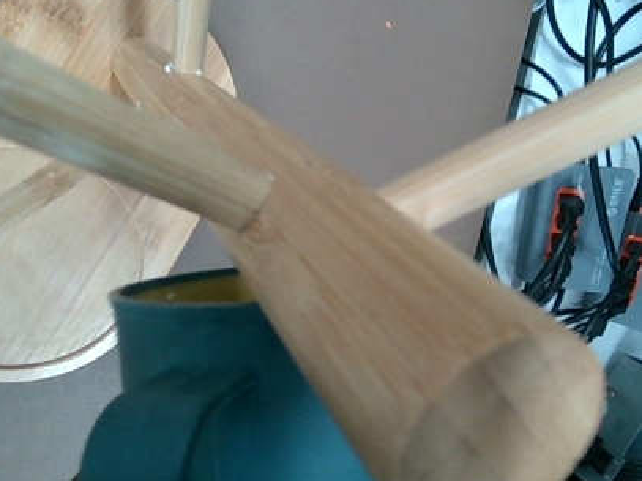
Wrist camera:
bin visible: no
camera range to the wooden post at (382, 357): 0.059 m
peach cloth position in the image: not in frame
